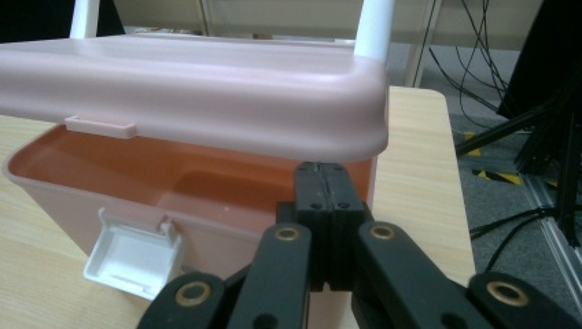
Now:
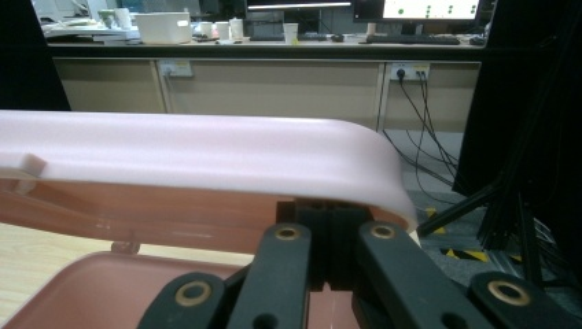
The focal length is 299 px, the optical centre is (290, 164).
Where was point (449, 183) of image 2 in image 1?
[494, 108]
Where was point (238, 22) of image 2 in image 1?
out of view
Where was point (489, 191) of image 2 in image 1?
[538, 112]
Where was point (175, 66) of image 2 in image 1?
out of view
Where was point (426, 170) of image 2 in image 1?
[471, 95]
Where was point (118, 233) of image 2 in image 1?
moved
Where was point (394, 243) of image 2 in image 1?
on the gripper
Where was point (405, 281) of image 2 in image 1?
on the gripper
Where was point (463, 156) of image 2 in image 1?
[515, 76]
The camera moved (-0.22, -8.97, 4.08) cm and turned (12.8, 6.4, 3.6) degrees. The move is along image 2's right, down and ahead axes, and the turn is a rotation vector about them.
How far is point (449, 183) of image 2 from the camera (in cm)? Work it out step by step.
Same point in image 1: (494, 108)
Lens distortion: small
Without the rotation = (494, 108) rotated by (-12.8, -6.4, -3.6) degrees = (443, 166)
Disparity in y = 166 - 183 = -17 px
Pixels from centre = 166 - 164 = 2 px
Depth = (focal length * move down - pixels from centre * move ahead) / disparity = (299 * (-8.97) - 2 * 4.08) / (-17) = (-2682.03 - 8.16) / (-17) = -2690.19 / (-17) = 158.2 cm
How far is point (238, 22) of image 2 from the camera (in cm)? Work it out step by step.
Same point in image 1: out of view, so can't triangulate
Depth by eye ≈ 172.8 cm
